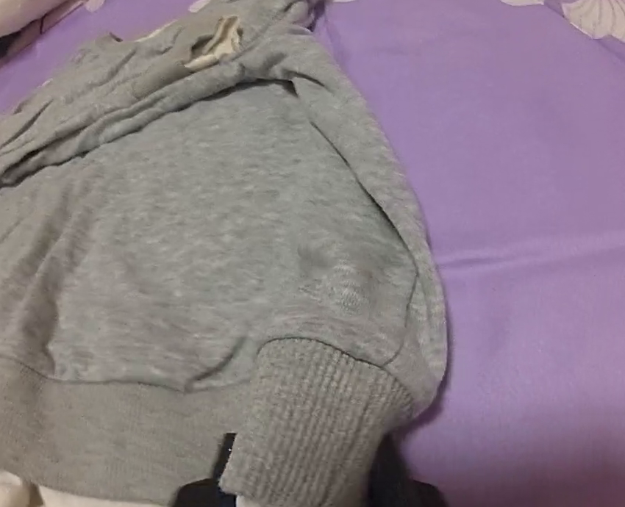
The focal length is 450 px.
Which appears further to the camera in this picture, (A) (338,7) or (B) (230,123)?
(A) (338,7)

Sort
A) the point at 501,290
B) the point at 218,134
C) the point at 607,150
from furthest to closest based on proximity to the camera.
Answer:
the point at 218,134 > the point at 607,150 > the point at 501,290

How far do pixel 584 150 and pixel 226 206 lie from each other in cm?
15.0

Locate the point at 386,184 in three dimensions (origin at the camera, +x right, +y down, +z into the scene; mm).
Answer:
(26, -25, 160)

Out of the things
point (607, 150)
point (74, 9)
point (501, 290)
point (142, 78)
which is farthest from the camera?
point (74, 9)

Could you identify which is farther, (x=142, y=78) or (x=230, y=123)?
(x=142, y=78)

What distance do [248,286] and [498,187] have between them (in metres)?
0.10

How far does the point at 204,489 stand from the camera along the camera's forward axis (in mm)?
85

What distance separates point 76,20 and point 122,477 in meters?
0.76

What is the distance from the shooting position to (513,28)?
9.18 inches

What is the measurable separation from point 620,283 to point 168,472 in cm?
15.1

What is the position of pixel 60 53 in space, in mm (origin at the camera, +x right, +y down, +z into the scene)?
(-369, -319, 561)

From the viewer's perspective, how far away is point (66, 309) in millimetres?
170

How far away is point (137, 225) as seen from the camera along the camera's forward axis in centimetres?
19.7

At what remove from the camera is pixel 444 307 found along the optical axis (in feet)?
0.42

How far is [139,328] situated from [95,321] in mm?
23

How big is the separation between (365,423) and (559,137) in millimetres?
144

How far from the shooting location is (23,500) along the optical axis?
119mm

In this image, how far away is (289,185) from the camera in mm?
186

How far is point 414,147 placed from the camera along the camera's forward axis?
7.17 inches

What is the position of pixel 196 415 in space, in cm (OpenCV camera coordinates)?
(-3.6, 4.9, 12.8)

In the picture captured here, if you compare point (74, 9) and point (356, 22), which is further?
point (74, 9)

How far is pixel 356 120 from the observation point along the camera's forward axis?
177 millimetres
